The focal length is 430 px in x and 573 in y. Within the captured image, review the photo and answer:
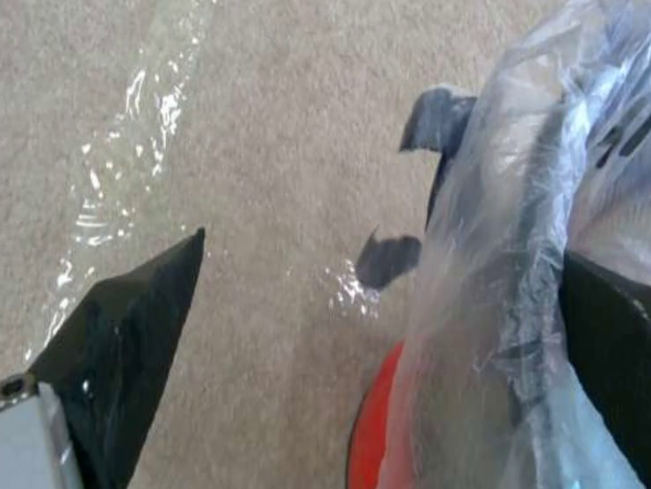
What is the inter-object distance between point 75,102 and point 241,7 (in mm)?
156

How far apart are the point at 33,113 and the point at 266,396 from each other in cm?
21.8

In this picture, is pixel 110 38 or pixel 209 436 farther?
pixel 110 38

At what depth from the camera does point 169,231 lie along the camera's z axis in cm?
32.0

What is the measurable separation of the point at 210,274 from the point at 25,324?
116 mm

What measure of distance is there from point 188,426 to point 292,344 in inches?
3.45

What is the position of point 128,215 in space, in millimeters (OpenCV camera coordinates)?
(-140, -16, 310)

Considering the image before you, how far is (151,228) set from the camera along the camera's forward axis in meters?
0.315

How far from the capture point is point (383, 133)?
16.88 inches

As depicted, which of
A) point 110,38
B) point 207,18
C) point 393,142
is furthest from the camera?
point 393,142

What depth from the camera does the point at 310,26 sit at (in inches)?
16.61

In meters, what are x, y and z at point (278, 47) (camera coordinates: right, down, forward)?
(-0.043, -0.137, 0.399)

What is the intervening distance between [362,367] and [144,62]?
0.253 m

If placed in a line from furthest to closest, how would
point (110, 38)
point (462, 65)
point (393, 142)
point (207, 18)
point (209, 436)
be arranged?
1. point (462, 65)
2. point (393, 142)
3. point (207, 18)
4. point (110, 38)
5. point (209, 436)

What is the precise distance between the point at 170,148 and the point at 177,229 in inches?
1.94

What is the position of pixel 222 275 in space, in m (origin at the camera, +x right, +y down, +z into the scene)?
(-0.078, 0.018, 0.328)

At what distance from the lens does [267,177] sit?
14.31 inches

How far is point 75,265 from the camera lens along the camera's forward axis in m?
0.288

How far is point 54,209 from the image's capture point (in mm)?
290

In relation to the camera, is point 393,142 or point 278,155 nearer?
point 278,155

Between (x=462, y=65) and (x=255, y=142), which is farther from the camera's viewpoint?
(x=462, y=65)

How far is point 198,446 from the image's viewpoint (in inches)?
11.58

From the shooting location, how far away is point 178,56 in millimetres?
355
